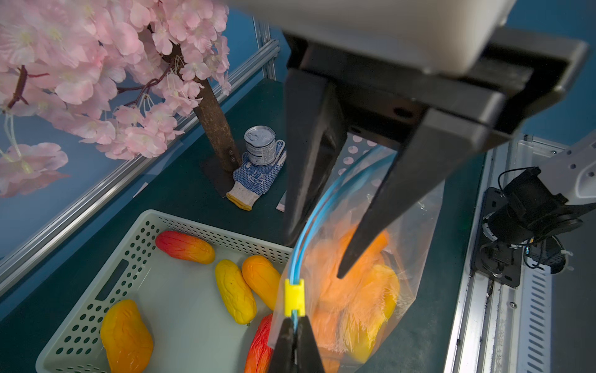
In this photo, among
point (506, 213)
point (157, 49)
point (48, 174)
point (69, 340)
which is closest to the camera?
point (48, 174)

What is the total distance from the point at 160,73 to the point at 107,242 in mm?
373

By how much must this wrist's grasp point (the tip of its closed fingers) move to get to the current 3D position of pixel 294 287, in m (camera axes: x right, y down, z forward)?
(0.000, -0.012, 0.005)

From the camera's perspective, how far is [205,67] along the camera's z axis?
0.298m

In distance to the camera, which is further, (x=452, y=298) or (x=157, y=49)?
(x=452, y=298)

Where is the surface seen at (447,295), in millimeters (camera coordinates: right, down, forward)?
(273, 153, 371)

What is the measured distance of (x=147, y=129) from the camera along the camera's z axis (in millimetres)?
232

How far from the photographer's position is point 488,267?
14.86 inches

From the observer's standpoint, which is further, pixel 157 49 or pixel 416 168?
pixel 157 49

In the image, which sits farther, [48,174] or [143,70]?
[143,70]

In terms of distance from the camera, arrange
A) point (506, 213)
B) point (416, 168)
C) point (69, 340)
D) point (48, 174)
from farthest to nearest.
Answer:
point (506, 213), point (69, 340), point (48, 174), point (416, 168)

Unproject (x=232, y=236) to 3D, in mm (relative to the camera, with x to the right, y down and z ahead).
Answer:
(-107, 55, 360)

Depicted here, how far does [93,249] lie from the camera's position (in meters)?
0.445

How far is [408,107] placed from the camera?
0.256ft

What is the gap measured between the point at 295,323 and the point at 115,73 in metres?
0.251

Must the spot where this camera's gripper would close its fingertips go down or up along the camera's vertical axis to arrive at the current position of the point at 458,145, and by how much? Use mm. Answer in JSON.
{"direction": "up", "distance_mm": 69}

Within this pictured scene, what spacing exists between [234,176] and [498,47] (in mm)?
479

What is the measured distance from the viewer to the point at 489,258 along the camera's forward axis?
38.5 cm

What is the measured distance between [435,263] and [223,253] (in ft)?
1.357

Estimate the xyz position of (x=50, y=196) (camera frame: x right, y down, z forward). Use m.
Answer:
(-0.472, -0.013, 0.403)

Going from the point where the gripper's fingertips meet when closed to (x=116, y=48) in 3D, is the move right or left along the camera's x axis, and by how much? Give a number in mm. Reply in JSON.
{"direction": "left", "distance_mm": 156}

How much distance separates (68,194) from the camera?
424mm

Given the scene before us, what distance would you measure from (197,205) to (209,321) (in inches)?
9.23

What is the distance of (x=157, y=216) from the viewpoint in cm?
39.6

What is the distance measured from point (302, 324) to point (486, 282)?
0.461 metres

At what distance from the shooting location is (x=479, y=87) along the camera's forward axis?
0.067 meters

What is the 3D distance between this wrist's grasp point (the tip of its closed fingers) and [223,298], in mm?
302
